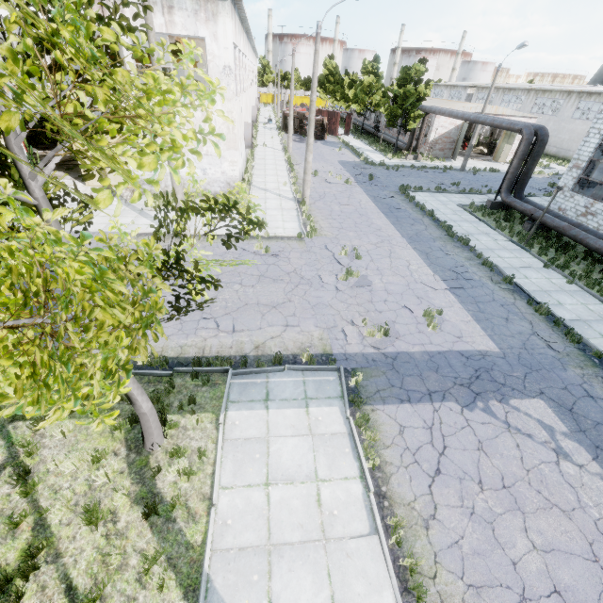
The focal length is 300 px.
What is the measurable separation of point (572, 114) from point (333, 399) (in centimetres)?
5682

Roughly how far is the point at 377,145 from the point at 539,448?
4131 cm

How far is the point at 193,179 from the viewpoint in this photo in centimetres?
482

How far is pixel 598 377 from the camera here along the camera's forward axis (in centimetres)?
919

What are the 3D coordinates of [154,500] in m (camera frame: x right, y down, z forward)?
(-2.69, 3.66, 5.54)

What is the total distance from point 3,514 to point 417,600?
7.32 metres

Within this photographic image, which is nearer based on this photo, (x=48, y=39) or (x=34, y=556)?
(x=48, y=39)

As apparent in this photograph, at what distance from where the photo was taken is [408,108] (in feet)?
110

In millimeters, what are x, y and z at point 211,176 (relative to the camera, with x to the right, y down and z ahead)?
(-5680, -7880, 19031)

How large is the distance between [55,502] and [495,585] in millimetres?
7810

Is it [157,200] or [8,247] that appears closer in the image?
[8,247]

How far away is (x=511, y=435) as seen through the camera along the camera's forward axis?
7.39 metres

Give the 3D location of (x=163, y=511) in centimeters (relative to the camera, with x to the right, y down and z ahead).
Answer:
(-258, 392, 564)

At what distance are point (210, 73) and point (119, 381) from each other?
18626 millimetres

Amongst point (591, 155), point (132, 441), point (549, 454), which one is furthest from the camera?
point (591, 155)

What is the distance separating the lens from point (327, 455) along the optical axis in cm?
669

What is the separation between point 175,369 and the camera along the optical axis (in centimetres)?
813

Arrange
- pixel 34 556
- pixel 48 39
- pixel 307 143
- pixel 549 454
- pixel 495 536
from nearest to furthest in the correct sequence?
pixel 48 39 < pixel 34 556 < pixel 495 536 < pixel 549 454 < pixel 307 143

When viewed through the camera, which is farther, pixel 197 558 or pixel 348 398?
pixel 348 398

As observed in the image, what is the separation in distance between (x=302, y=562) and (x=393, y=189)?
80.7 ft

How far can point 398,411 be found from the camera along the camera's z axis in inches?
304

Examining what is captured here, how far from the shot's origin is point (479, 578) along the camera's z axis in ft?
17.0

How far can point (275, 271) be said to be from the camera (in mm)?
12828
